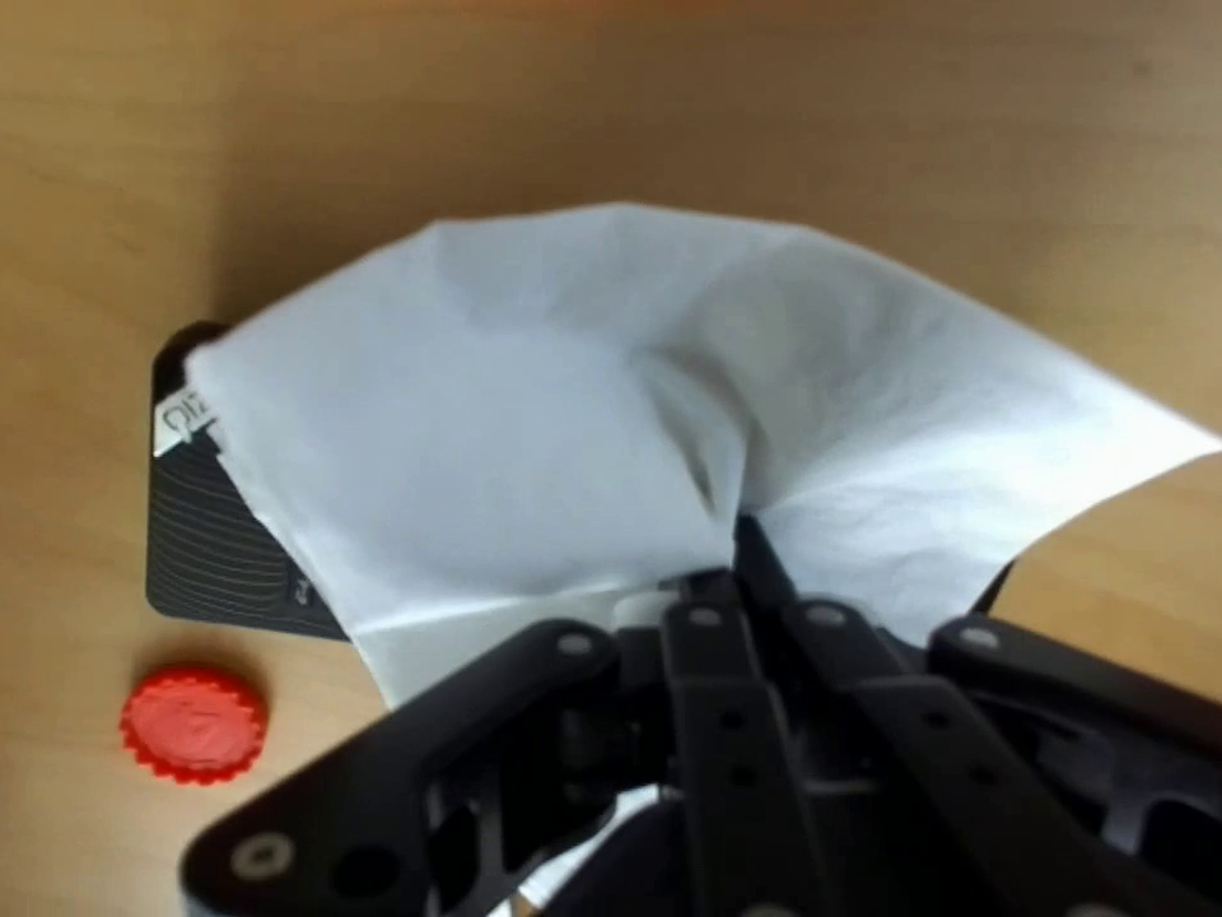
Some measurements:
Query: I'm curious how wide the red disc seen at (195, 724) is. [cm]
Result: about 3.2 centimetres
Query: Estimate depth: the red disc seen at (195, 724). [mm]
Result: about 213 millimetres
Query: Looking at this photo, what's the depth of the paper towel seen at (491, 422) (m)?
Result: about 0.157 metres
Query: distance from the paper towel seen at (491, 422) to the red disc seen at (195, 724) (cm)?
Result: about 11.2 centimetres
